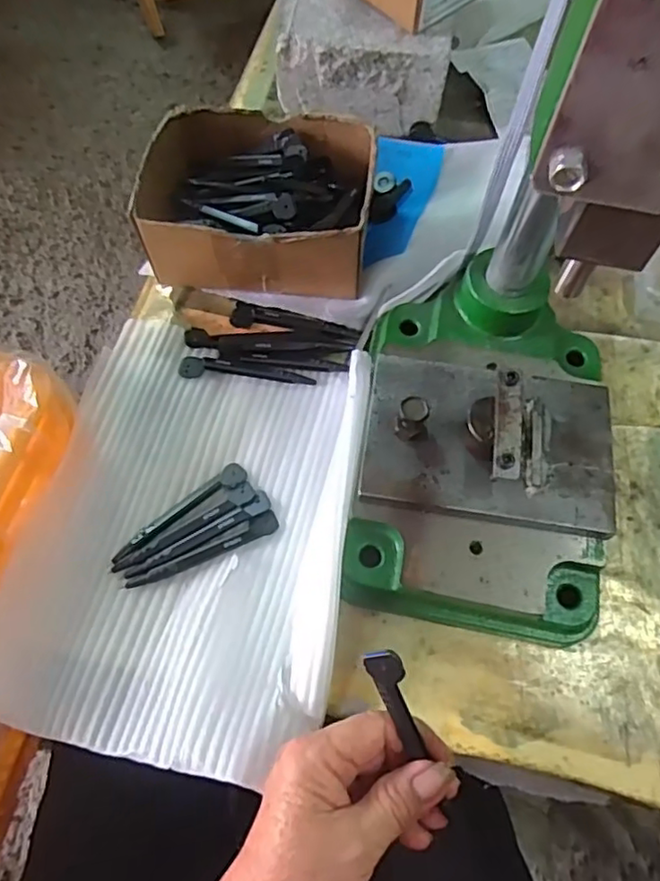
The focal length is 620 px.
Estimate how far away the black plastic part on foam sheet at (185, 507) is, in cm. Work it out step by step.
Endpoints: (112, 565), (243, 467)
Actual size ≈ 10.6 cm
Apparent size = sqrt((243 - 112)^2 + (565 - 467)^2) = 164 px
Distance from the camera = focal length * actual size / apparent size = 620 * 10.6 / 164 = 40.1 cm
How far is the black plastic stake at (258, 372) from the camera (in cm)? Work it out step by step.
Endpoints: (178, 372), (314, 379)
Actual size ≈ 9.9 cm
Apparent size = sqrt((314 - 178)^2 + (379 - 372)^2) = 136 px
Distance from the camera = focal length * actual size / apparent size = 620 * 9.9 / 136 = 45.1 cm
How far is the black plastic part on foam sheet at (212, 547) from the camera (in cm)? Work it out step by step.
Endpoints: (124, 583), (277, 519)
Actual size ≈ 10.3 cm
Apparent size = sqrt((277 - 124)^2 + (583 - 519)^2) = 166 px
Distance from the camera = focal length * actual size / apparent size = 620 * 10.3 / 166 = 38.5 cm
